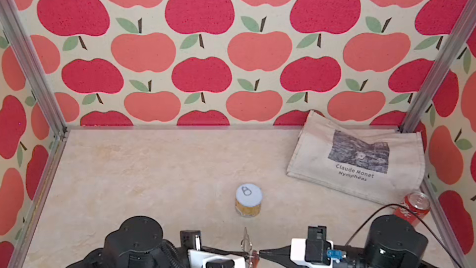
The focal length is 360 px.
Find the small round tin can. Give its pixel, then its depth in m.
(249, 197), 0.995 m
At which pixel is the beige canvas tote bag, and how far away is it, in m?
(383, 165), 1.019 m
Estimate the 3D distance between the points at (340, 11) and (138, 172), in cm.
74.1
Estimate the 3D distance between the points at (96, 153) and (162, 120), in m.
0.253
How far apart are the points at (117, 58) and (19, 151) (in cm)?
38.9
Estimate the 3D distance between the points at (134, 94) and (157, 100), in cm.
7.8
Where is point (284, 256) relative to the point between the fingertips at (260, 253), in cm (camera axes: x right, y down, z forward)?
3.4, -0.3, -3.2
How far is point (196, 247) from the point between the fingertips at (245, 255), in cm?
10.3
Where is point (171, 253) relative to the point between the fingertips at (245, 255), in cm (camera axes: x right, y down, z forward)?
-11.4, -1.9, -6.2
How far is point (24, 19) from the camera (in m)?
0.987
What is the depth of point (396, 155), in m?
1.047
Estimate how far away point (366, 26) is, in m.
1.011
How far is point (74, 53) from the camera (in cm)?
107.0
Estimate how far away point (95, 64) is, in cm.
109.9
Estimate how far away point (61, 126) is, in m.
1.264
